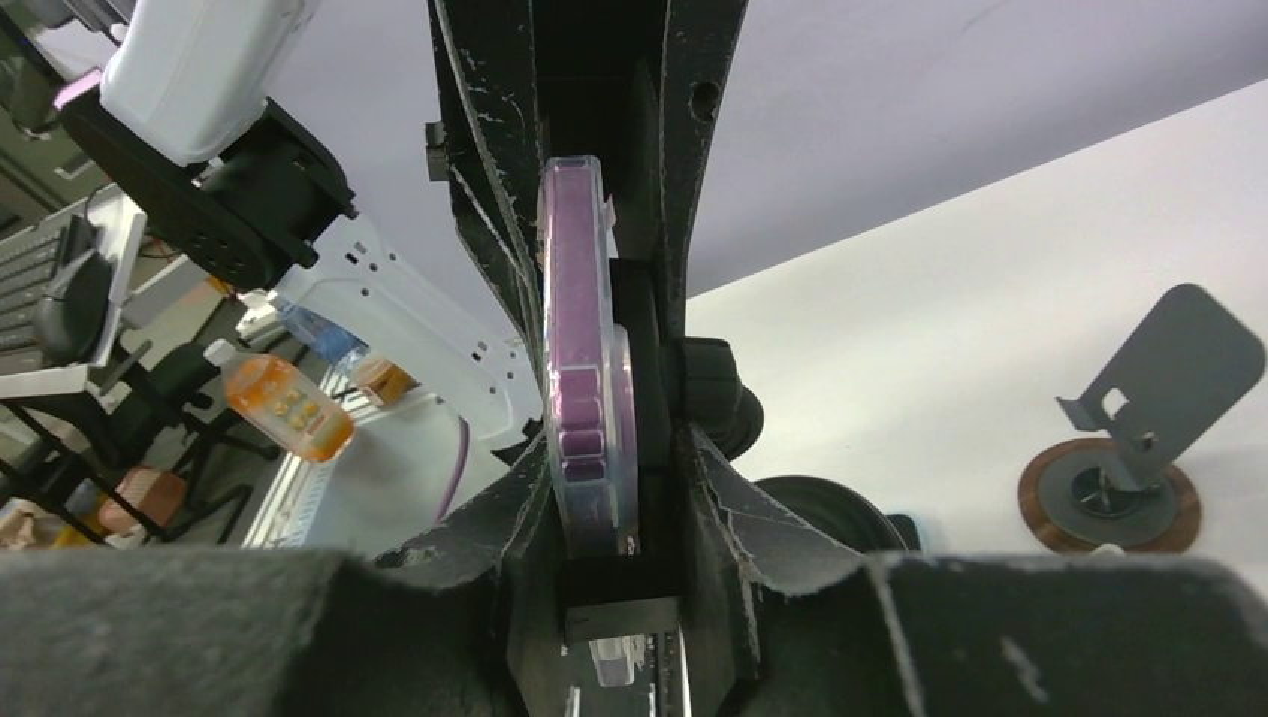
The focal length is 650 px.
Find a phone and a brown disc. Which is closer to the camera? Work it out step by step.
Phone: at (576, 330), depth: about 10.3 cm
Brown disc: at (1102, 520), depth: about 39.4 cm
Depths: 10.3 < 39.4
Answer: phone
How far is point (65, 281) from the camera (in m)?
0.527
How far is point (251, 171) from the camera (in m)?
0.379
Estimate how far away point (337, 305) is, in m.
0.414
